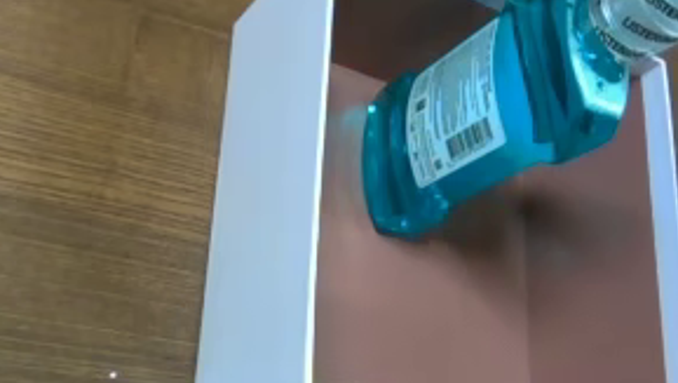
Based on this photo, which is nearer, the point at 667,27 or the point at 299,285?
the point at 299,285

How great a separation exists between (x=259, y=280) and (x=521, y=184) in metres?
0.222

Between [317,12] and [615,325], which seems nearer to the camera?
[317,12]

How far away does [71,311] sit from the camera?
0.287 m

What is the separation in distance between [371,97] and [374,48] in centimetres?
3.0

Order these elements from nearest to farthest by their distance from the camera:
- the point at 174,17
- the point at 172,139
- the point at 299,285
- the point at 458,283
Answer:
the point at 299,285 → the point at 172,139 → the point at 174,17 → the point at 458,283

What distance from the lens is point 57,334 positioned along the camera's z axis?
281 mm

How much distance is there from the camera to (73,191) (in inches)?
11.98

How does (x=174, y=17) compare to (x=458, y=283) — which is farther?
(x=458, y=283)

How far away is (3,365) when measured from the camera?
10.49 inches

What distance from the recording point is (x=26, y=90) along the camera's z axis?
30.8 cm

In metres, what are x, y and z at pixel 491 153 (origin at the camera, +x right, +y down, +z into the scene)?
(0.060, -0.014, 0.319)

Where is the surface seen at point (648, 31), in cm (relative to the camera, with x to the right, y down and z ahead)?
(10.1, -5.2, 27.3)

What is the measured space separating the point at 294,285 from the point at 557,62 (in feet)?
0.419

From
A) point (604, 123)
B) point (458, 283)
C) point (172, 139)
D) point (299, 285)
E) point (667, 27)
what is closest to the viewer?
point (299, 285)

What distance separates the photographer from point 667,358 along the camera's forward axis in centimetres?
34.1

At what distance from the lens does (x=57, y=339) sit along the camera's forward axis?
0.281 m

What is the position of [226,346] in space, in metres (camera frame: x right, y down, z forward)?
(-0.044, 0.060, 0.288)

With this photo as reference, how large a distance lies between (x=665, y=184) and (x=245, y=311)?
207mm

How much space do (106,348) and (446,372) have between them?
0.564 ft

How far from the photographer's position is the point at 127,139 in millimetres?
326

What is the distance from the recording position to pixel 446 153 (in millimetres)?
336

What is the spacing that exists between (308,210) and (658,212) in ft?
0.623
